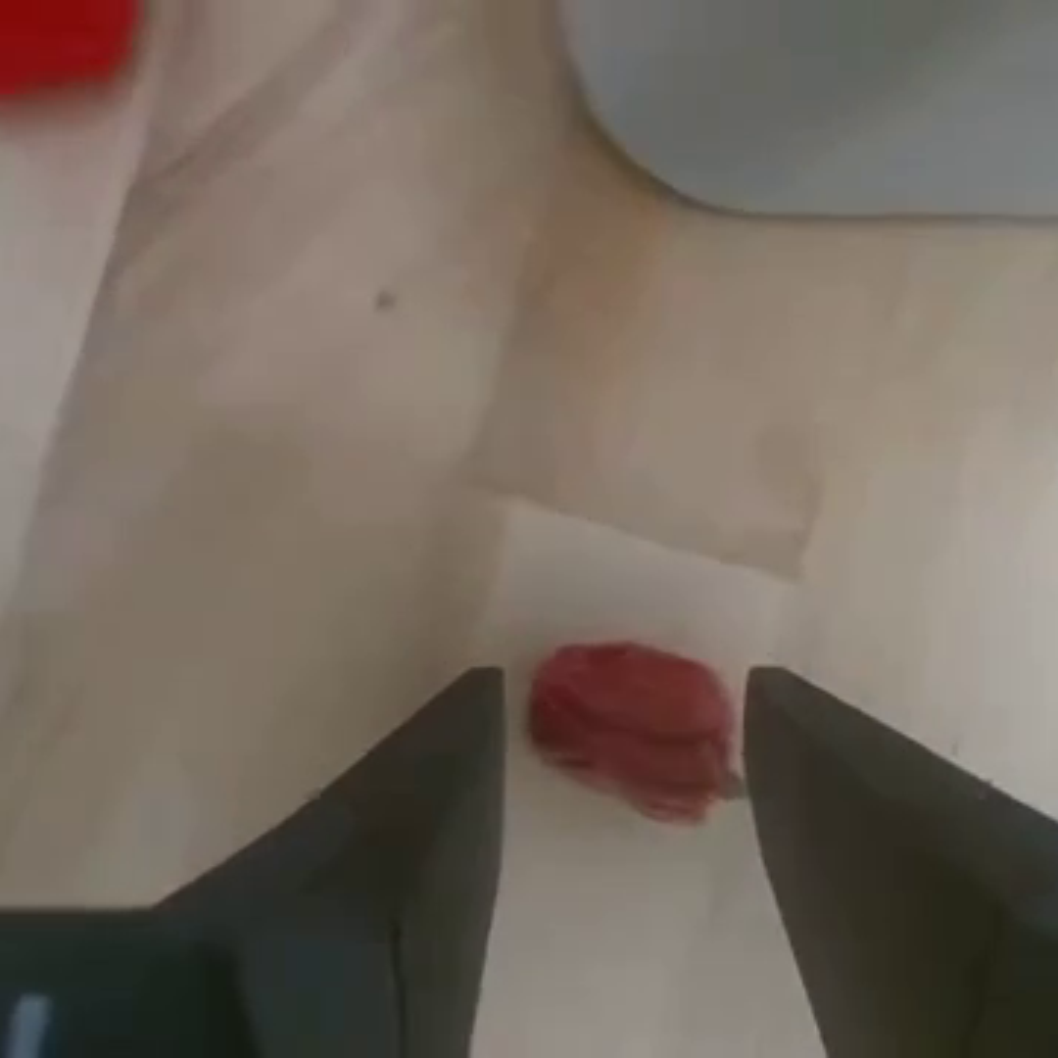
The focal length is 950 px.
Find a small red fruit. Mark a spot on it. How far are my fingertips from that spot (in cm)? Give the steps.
Where the fingertips would meet: pixel (642, 698), depth ≈ 10.9 cm
Small red fruit: pixel (627, 730), depth ≈ 11.8 cm
Ahead = object depth - fingertip depth = 11.8 - 10.9 = 0.9 cm
Right of the fingertips ≈ -0.1 cm
Down from the fingertips ≈ 0.6 cm
Total distance = √(ahead² + right² + down²) = √(0.9² + (-0.1)² + 0.6²) = 1.1 cm
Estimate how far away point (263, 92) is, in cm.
11.2
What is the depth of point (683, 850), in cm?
12.5
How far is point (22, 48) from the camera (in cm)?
9.5
